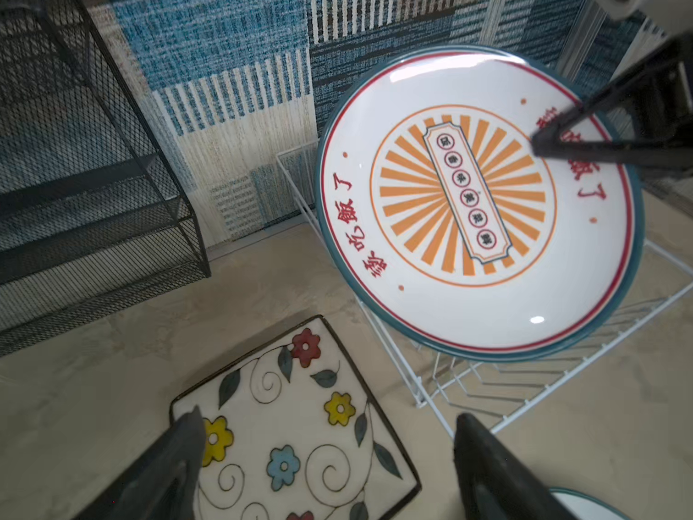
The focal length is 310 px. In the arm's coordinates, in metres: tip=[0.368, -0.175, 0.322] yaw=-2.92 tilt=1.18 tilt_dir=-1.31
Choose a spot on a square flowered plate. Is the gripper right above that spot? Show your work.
Square flowered plate: at (301, 418)
Where the gripper would land: (356, 502)
Offset right in the image ≈ -0.059 m
Offset up in the image ≈ 0.073 m
Image right, in the arm's axes = (cos(yaw), sin(yaw)) = (cos(-2.92), sin(-2.92)) = (-0.976, -0.220)
Image up, in the arm's axes = (-sin(yaw), cos(yaw)) = (0.220, -0.976)
Move = offset right × image right + offset up × image up = -0.059 × (-0.976, -0.220) + 0.073 × (0.220, -0.976) = (0.074, -0.058) m
Goal = tip + move = (0.368, -0.175) + (0.074, -0.058) = (0.442, -0.233) m
Distance to move = √(0.074² + (-0.058)²) = 0.094 m
Lined up (within 0.02 m)? 0.094 ≥ 0.02, so no
